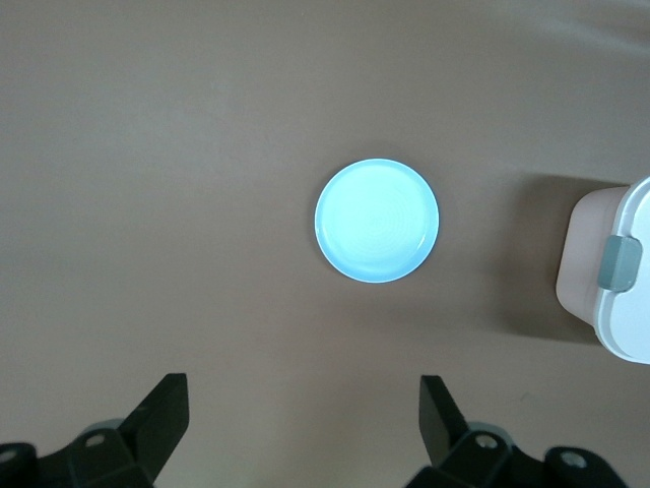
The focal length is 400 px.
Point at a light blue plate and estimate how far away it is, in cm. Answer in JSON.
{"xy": [378, 218], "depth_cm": 59.8}
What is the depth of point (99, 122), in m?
0.58
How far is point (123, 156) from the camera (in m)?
0.59
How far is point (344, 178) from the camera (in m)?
0.59
